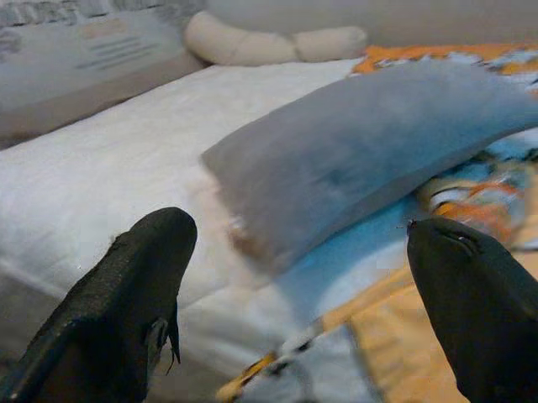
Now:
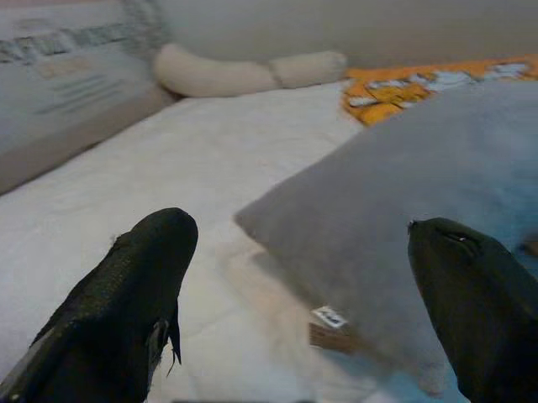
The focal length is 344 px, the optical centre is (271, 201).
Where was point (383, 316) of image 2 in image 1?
[261, 220]
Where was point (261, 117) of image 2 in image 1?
[270, 86]
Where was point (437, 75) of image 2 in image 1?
[448, 57]
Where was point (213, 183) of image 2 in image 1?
[208, 137]
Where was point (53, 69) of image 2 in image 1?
[92, 29]
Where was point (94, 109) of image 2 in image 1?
[126, 68]
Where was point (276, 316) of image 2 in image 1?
[215, 233]
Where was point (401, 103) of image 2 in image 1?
hidden
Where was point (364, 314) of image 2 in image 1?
[250, 219]
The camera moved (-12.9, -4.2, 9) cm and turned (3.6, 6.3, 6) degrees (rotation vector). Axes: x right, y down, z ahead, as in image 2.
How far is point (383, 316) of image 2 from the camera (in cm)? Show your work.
Same point in image 1: (261, 220)
Lens distortion: small
With the camera's turn undone = (261, 220) rotated by (-3.6, -6.3, -6) degrees = (226, 245)
Shift in x = 226 - 383 = -157 px
Pixels from centre = 226 - 271 = -45 px
Depth = (focal length * move right - pixels from centre * move ahead) / shift = (344 * (-12.9) - (-45) * 9) / (-157) = (-4437.6 - (-405)) / (-157) = -4032.6 / (-157) = 25.7 cm
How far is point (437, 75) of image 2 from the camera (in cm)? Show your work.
Same point in image 1: (448, 57)
Lens distortion: small
With the camera's turn undone = (448, 57) rotated by (-3.6, -6.3, -6) degrees = (385, 73)
Shift in x = 385 - 437 = -52 px
Pixels from centre = 385 - 271 = 114 px
Depth = (focal length * move right - pixels from centre * move ahead) / shift = (344 * (-12.9) - 114 * 9) / (-52) = (-4437.6 - 1026) / (-52) = -5463.6 / (-52) = 105.1 cm
